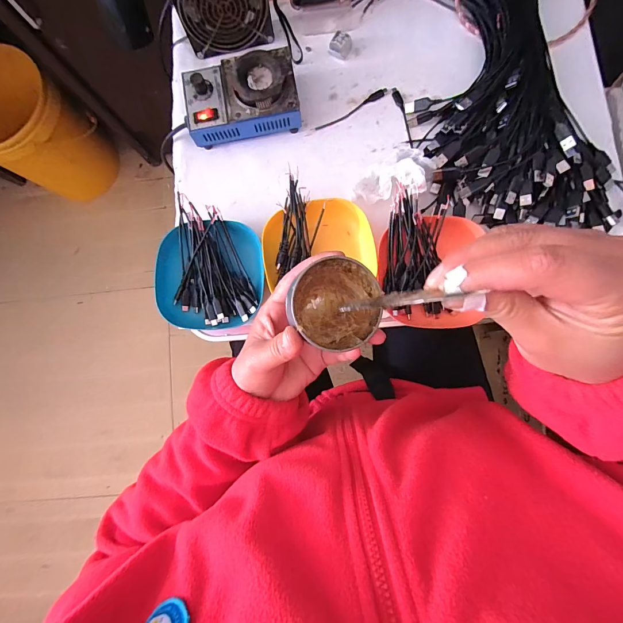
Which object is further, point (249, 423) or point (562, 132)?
point (562, 132)

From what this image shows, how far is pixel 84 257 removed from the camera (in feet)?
3.365

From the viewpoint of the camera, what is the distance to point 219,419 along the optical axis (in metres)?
0.269

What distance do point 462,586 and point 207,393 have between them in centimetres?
21.3

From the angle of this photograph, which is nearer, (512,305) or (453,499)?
(512,305)

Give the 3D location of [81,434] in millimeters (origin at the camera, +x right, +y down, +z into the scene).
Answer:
(-704, 376, 991)

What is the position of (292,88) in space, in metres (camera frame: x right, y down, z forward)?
(-0.025, -0.293, 0.424)

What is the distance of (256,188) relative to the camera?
1.492ft

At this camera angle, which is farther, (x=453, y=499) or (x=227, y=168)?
(x=227, y=168)

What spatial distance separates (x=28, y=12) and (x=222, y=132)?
487mm

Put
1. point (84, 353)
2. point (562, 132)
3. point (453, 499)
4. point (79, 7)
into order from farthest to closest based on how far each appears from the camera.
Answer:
point (84, 353)
point (79, 7)
point (562, 132)
point (453, 499)

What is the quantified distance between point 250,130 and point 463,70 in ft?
1.007

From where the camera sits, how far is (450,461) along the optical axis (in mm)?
233

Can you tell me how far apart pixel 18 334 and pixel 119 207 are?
51.0 centimetres

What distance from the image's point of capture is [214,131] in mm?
435

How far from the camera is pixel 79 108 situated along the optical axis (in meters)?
0.853

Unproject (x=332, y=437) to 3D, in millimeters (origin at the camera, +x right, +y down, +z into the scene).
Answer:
(19, 112, 287)

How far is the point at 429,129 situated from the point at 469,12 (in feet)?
0.580

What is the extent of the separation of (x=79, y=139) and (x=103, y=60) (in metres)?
0.265

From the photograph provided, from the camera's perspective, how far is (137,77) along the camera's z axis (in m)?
0.731

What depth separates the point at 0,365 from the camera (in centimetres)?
100.5

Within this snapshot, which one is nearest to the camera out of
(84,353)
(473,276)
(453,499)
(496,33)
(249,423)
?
(473,276)

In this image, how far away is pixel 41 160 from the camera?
826mm
